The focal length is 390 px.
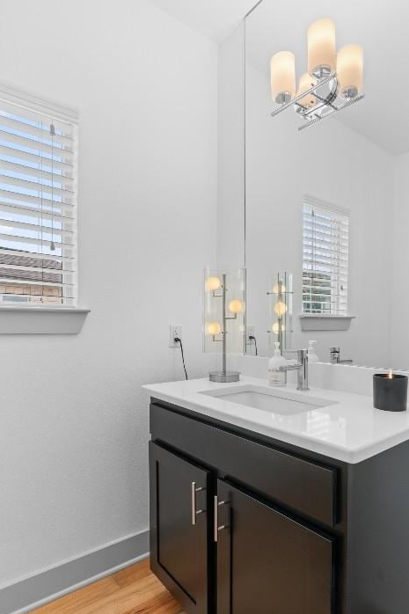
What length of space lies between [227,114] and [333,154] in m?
0.84

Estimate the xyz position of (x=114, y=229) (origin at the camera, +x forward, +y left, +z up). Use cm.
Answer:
(179, 41, 36)

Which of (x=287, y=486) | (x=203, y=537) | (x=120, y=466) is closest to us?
(x=287, y=486)

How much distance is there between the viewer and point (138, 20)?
187 cm

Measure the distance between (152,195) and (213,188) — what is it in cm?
42

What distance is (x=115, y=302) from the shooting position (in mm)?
1785

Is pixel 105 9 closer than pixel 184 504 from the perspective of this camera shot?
No

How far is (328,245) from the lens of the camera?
156 centimetres

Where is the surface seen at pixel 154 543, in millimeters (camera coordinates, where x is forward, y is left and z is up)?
(1564, 202, -954)

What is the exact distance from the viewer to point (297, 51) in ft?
5.40

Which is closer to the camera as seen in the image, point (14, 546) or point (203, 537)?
point (203, 537)

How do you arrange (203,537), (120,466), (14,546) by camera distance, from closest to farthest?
1. (203,537)
2. (14,546)
3. (120,466)

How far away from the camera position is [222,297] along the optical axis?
1871mm

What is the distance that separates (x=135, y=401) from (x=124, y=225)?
2.73ft

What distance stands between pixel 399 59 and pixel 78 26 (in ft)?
4.28

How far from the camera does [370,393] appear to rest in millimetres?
1381

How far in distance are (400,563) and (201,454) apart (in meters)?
0.63

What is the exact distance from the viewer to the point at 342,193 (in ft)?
4.94

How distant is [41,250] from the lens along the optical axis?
159cm

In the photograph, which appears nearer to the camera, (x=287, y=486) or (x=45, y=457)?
(x=287, y=486)

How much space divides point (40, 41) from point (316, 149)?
119 cm

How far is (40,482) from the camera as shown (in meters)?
1.57

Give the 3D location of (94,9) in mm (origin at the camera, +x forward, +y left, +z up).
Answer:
(1728, 483, 1308)
